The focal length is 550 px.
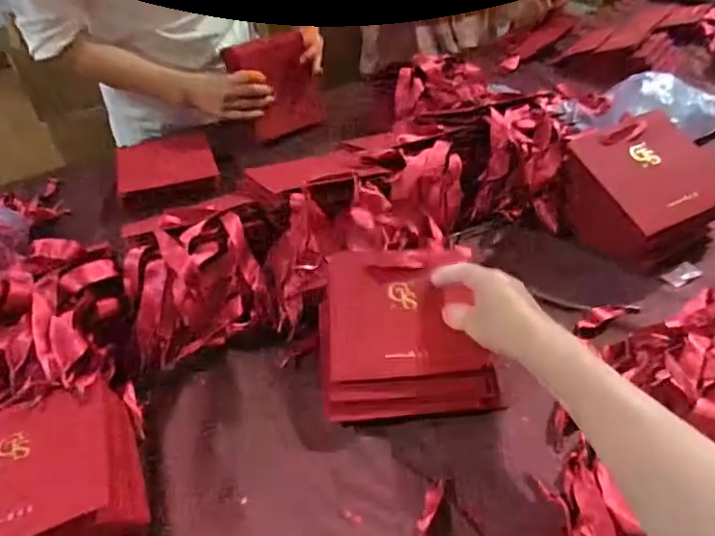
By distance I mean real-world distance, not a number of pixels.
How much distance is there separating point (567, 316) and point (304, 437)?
306mm

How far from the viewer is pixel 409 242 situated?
63.0 cm

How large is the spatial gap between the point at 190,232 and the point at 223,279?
0.189 feet

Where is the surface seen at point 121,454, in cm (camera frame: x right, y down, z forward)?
(-19.1, 15.1, 44.1)

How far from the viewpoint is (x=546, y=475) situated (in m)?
0.45

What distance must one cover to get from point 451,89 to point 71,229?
0.59 meters

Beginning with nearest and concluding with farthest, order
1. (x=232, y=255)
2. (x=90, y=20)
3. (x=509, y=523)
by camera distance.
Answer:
(x=509, y=523), (x=232, y=255), (x=90, y=20)

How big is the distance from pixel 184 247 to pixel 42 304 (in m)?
0.14

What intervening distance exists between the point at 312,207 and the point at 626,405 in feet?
1.12

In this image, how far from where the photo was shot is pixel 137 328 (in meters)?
0.54

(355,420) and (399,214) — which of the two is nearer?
(355,420)

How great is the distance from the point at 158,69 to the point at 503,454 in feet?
2.43

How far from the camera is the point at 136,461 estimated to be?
0.47 meters

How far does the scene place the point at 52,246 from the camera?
51.4cm

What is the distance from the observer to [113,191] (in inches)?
31.52

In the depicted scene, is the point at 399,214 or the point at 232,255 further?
the point at 399,214

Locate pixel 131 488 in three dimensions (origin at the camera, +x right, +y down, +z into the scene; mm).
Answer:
(-177, 173, 427)

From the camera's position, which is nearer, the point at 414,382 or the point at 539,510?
the point at 539,510

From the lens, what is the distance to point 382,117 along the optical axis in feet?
3.27

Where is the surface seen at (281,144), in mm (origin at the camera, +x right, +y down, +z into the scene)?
(-135, -219, 966)

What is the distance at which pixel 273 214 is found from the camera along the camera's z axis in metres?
0.58

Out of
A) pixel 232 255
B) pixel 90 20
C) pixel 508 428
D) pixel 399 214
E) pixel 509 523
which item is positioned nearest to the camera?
pixel 509 523

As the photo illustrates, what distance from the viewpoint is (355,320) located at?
1.726ft
